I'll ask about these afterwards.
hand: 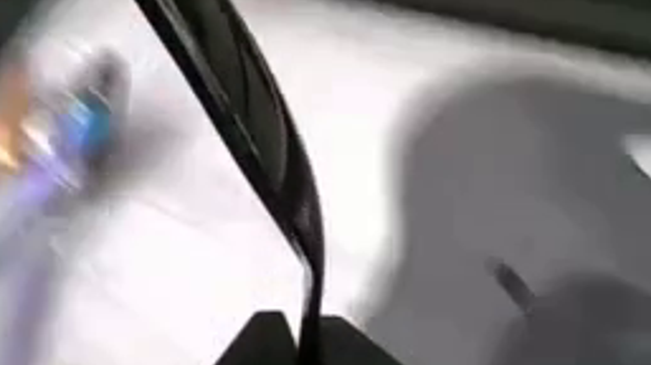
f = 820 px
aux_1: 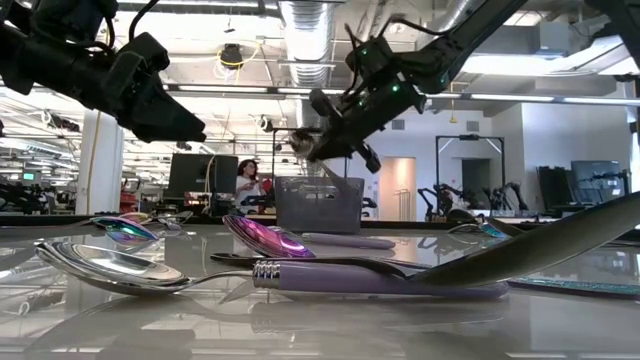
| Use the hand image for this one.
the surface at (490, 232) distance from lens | 0.260 meters. |
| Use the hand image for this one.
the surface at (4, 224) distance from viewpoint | 0.371 meters. |
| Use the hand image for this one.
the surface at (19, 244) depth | 0.359 meters. |
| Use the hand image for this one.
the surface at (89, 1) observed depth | 0.434 meters. |
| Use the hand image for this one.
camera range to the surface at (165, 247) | 0.318 meters. |
